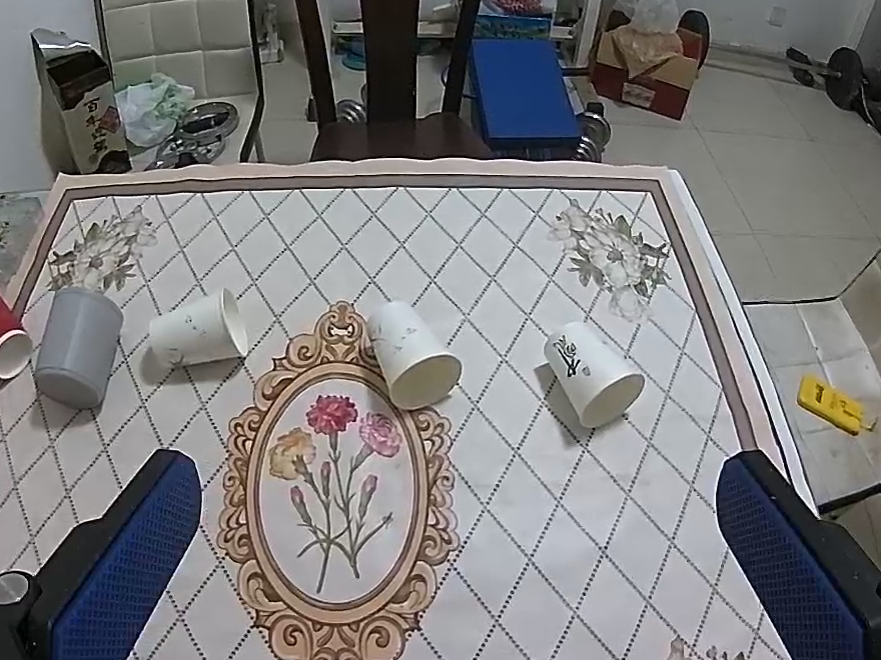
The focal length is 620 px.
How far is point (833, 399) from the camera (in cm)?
93.8
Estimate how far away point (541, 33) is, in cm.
205.4
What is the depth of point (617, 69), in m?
2.155
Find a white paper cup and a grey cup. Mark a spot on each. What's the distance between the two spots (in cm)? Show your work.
White paper cup: pixel (600, 382), depth ≈ 54.2 cm
Grey cup: pixel (76, 355), depth ≈ 50.8 cm
Difference in the image plane ≈ 49.5 cm
Depth difference = 54.2 - 50.8 = 3.4 cm
Distance = sqrt(difference in the image plane^2 + depth difference^2) = sqrt(49.5^2 + 3.4^2) = 49.6 cm
